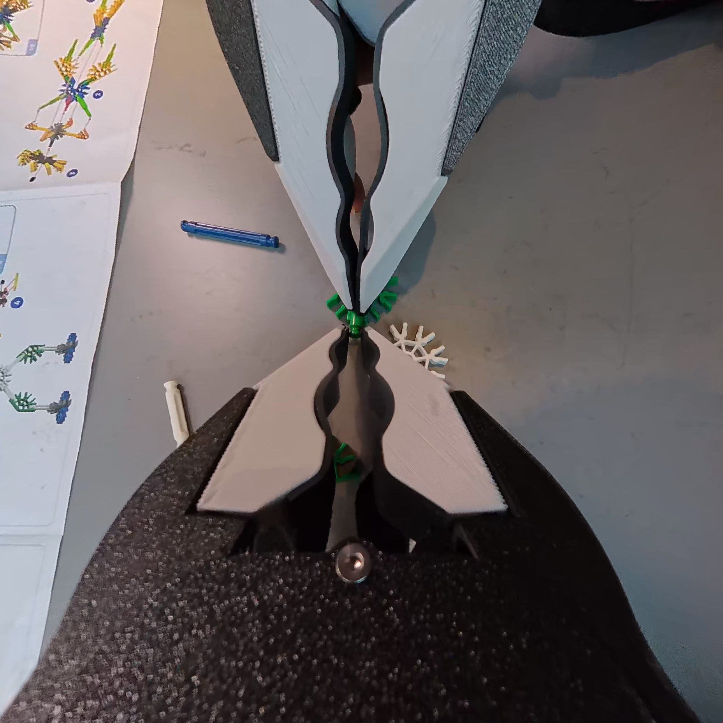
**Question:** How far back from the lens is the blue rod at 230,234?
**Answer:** The camera is 17.0cm from the blue rod at 230,234.

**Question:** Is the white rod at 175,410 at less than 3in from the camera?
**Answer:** no

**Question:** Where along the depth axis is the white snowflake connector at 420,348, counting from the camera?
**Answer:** The white snowflake connector at 420,348 sits about 15.1cm away.

